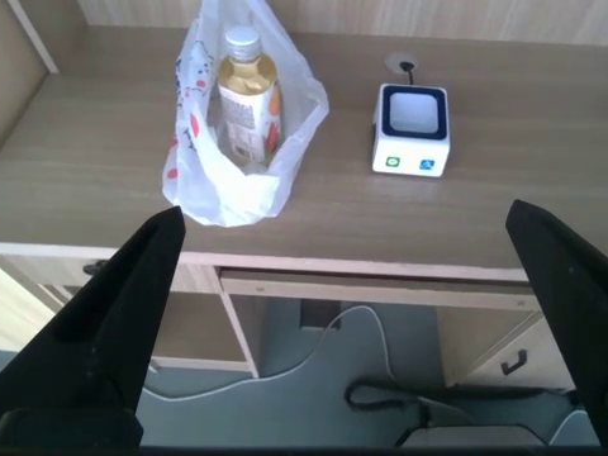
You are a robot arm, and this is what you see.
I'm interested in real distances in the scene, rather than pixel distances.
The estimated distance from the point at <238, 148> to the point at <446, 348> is 83.8 cm.
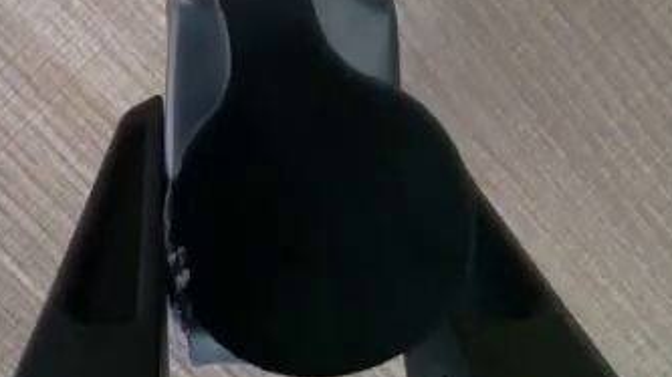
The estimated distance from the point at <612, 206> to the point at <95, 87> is 15.6 cm.
